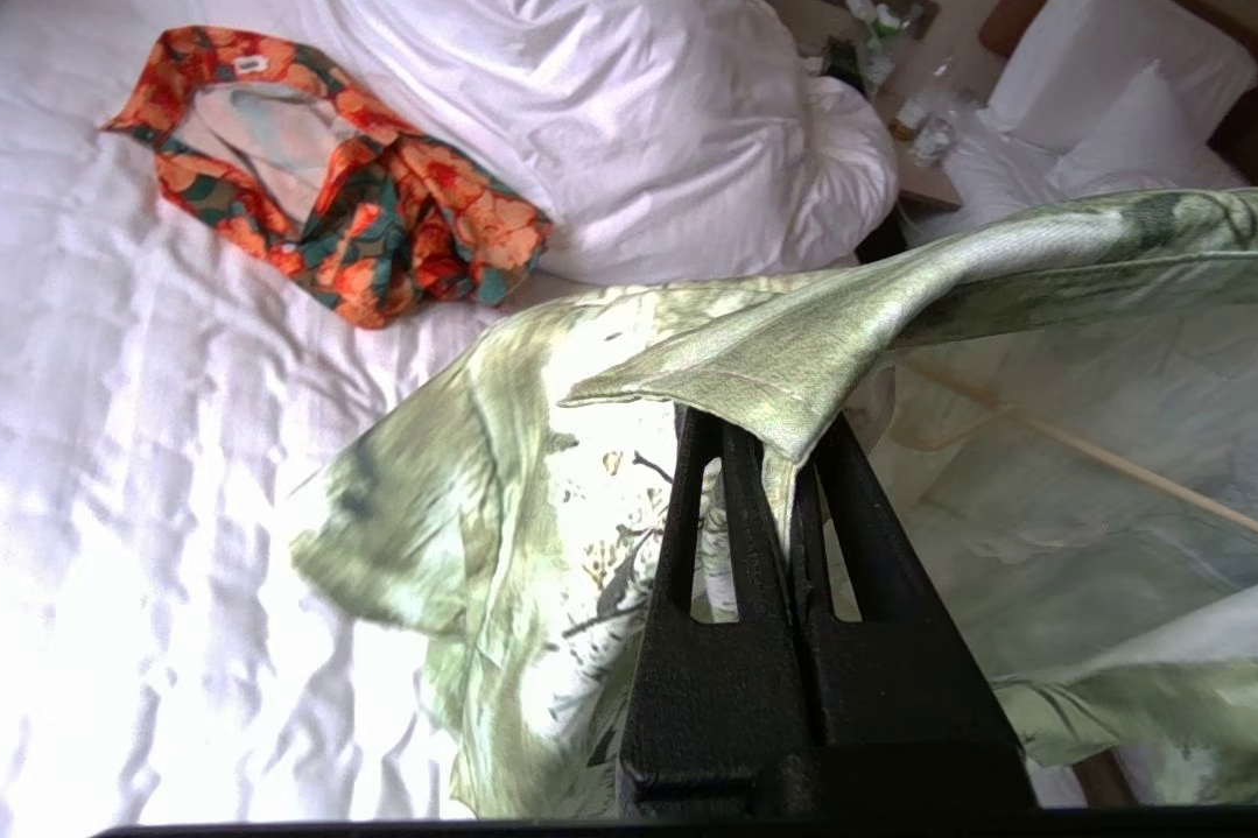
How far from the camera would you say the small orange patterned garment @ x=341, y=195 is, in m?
About 0.756 m
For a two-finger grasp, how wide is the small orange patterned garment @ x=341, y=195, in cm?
About 21.3 cm
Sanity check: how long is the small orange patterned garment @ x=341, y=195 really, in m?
About 0.445 m
